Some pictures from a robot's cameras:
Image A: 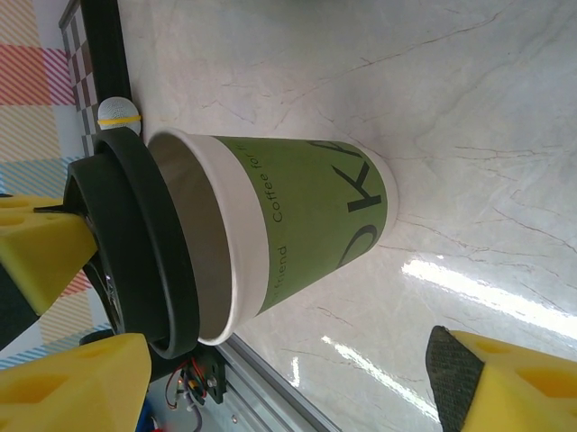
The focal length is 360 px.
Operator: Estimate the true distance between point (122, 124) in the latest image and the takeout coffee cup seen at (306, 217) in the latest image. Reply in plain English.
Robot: Approximately 39.5 centimeters.
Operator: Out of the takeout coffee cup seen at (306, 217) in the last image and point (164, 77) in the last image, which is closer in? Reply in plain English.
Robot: Pretty sure it's the takeout coffee cup seen at (306, 217) in the last image.
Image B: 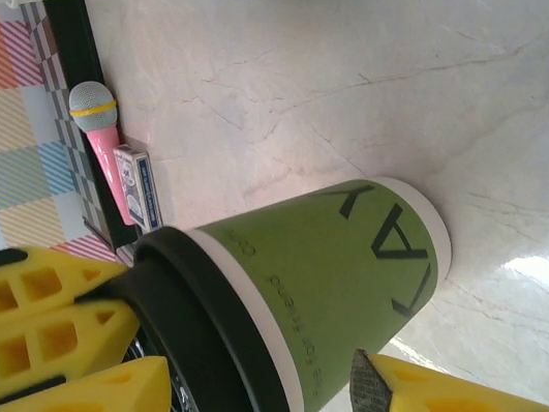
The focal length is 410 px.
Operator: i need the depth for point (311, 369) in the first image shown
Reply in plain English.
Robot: That's 28.0 centimeters.
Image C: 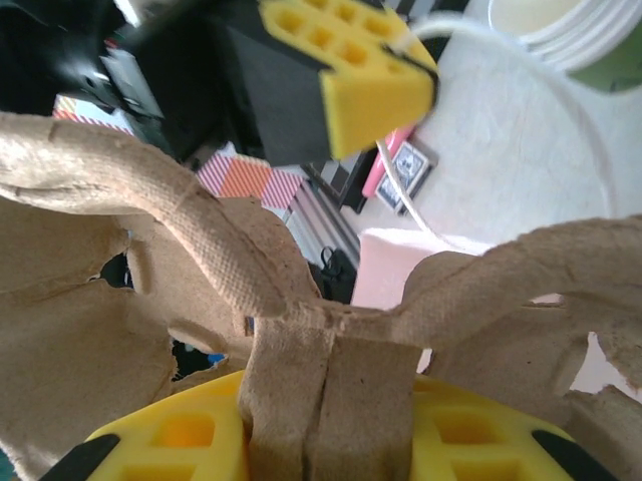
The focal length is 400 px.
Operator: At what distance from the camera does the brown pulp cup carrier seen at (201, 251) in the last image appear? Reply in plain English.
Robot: I'd say 5.9 centimeters.
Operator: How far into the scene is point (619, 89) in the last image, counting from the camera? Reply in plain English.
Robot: The camera is 34.8 centimeters from point (619, 89) in the last image.
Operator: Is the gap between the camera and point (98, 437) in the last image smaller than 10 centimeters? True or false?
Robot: true
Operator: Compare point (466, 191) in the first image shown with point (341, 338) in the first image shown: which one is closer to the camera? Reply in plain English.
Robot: That's point (466, 191) in the first image shown.
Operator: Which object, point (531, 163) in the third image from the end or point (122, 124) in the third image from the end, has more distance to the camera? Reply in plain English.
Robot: Probably point (122, 124) in the third image from the end.
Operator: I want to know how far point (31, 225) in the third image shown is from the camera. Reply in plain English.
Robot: About 9.7 centimeters from the camera.
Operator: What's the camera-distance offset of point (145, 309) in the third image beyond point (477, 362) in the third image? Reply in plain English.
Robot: Around 3.6 centimeters, I think.
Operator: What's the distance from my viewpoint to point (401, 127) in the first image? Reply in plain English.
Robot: Looks like 17.8 centimeters.
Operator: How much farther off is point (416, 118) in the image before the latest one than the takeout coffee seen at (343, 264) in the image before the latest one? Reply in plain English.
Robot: Approximately 3.6 centimeters.
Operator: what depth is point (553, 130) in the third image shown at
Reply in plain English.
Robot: Roughly 41.3 centimeters from the viewpoint.
